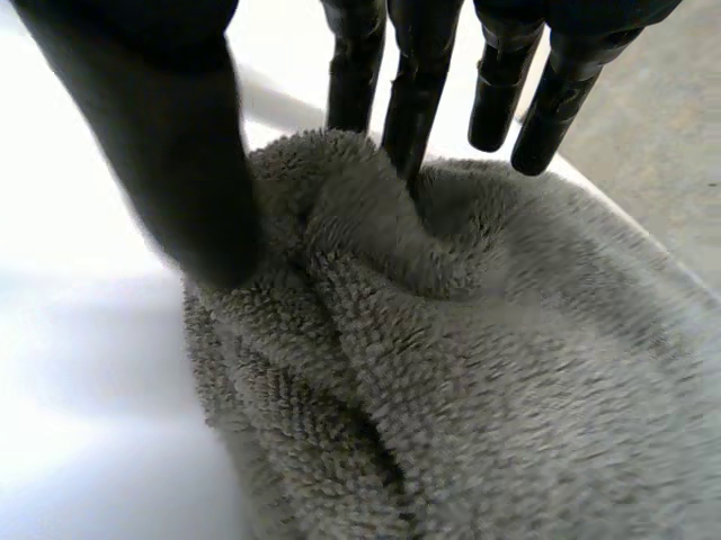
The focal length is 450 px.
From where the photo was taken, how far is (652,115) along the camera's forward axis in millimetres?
696

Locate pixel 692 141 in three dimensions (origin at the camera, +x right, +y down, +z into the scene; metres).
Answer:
(0.493, -0.184, 0.645)

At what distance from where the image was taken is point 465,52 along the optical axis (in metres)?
0.749

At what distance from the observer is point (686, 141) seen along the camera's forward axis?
652mm

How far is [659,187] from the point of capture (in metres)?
0.674

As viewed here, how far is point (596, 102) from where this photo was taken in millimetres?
776

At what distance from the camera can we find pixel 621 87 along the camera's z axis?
2.441 ft

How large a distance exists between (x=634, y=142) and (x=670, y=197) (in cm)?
11.4

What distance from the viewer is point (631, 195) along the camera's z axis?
0.707m

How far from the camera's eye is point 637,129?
2.341 ft

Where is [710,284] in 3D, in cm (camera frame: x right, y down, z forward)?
(48.6, 2.4, 60.4)

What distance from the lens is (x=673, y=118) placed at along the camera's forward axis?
2.200 feet

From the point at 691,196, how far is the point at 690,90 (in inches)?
6.40

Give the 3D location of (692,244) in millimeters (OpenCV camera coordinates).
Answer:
(480, -31, 629)
